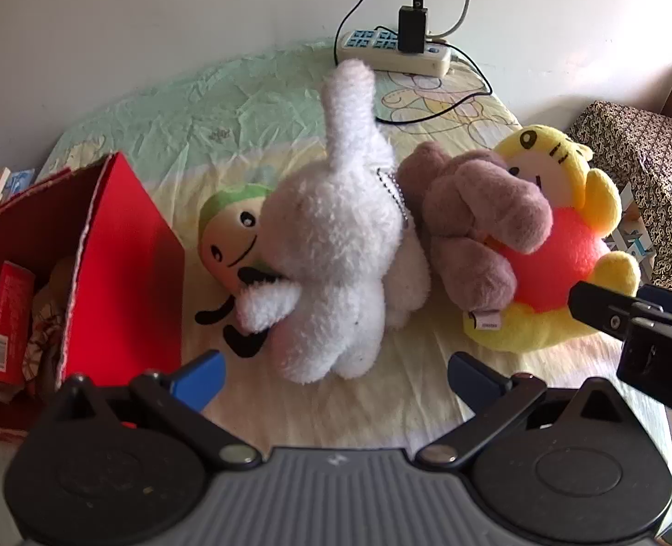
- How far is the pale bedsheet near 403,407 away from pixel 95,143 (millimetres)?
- 580 millimetres.
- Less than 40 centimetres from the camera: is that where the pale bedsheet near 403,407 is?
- Yes.
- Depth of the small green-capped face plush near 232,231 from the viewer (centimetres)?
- 22 centimetres.
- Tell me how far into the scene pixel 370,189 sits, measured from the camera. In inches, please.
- 6 inches.
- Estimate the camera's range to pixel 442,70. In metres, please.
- 0.41 metres.
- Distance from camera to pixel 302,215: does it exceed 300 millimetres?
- No.
